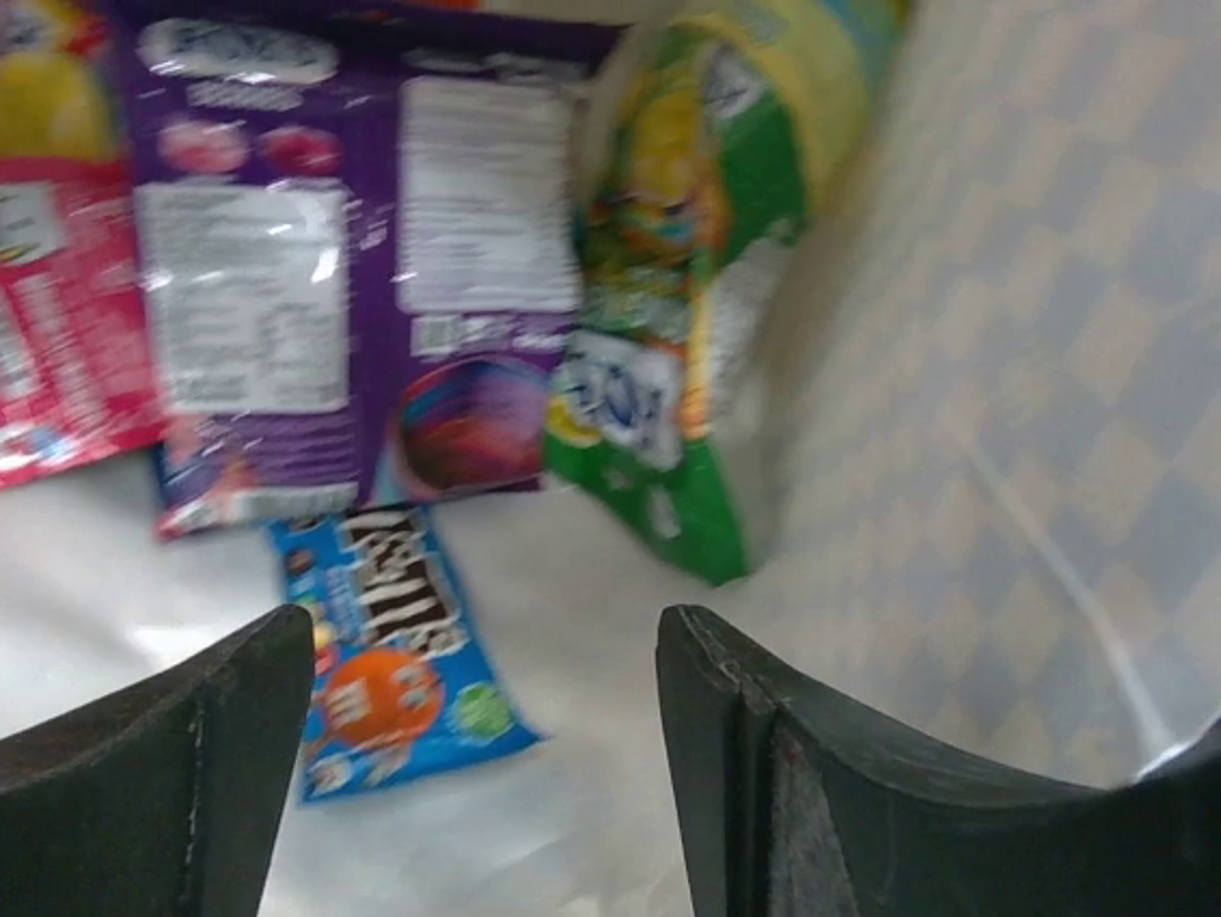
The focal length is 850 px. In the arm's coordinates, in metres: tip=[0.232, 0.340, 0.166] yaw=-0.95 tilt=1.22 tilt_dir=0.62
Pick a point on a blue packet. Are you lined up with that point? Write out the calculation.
Blue packet: pixel (408, 706)
Spot straight below the gripper: (498, 698)
Offset right in the image ≈ -0.025 m
Offset up in the image ≈ -0.003 m
Image right, in the arm's axes = (cos(yaw), sin(yaw)) = (cos(-0.95), sin(-0.95)) = (0.582, -0.813)
Image up, in the arm's axes = (-sin(yaw), cos(yaw)) = (0.813, 0.582)
Move = offset right · image right + offset up · image up = -0.025 · (0.582, -0.813) + (-0.003) · (0.813, 0.582) = (-0.017, 0.019) m
New position = tip + move = (0.232, 0.340) + (-0.017, 0.019) = (0.215, 0.359) m
Length of the move = √((-0.017)² + 0.019²) = 0.025 m
Lined up (within 0.02 m)? 0.025 ≥ 0.02, so no
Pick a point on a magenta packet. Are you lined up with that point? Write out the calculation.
Magenta packet: pixel (350, 171)
Spot straight below the gripper: (498, 698)
Offset right in the image ≈ -0.041 m
Offset up in the image ≈ 0.137 m
Image right, in the arm's axes = (cos(yaw), sin(yaw)) = (cos(-0.95), sin(-0.95)) = (0.582, -0.813)
Image up, in the arm's axes = (-sin(yaw), cos(yaw)) = (0.813, 0.582)
Move = offset right · image right + offset up · image up = -0.041 · (0.582, -0.813) + 0.137 · (0.813, 0.582) = (0.088, 0.113) m
New position = tip + move = (0.232, 0.340) + (0.088, 0.113) = (0.320, 0.453) m
Length of the move = √(0.088² + 0.113²) = 0.143 m
Lined up (within 0.02 m)? 0.143 ≥ 0.02, so no
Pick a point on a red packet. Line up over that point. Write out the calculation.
Red packet: pixel (9, 259)
Spot straight below the gripper: (498, 698)
Offset right in the image ≈ -0.136 m
Offset up in the image ≈ 0.116 m
Image right, in the arm's axes = (cos(yaw), sin(yaw)) = (cos(-0.95), sin(-0.95)) = (0.582, -0.813)
Image up, in the arm's axes = (-sin(yaw), cos(yaw)) = (0.813, 0.582)
Move = offset right · image right + offset up · image up = -0.136 · (0.582, -0.813) + 0.116 · (0.813, 0.582) = (0.015, 0.178) m
New position = tip + move = (0.232, 0.340) + (0.015, 0.178) = (0.247, 0.518) m
Length of the move = √(0.015² + 0.178²) = 0.179 m
Lined up to begin with (within 0.02 m)? 0.179 ≥ 0.02, so no
